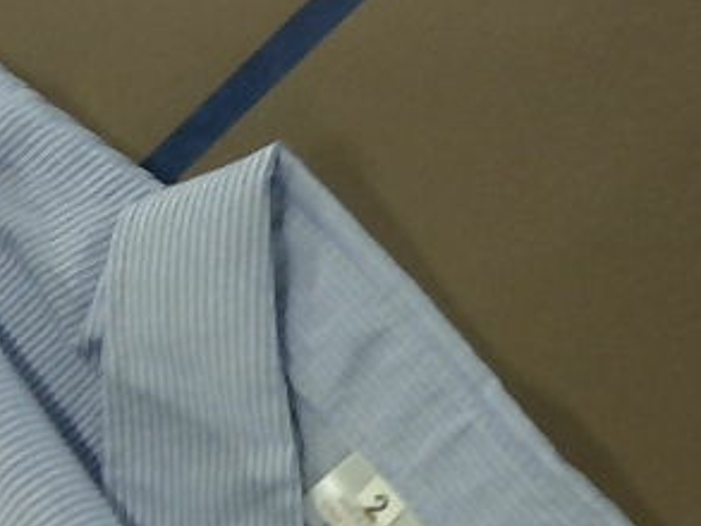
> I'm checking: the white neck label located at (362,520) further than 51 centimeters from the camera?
No.
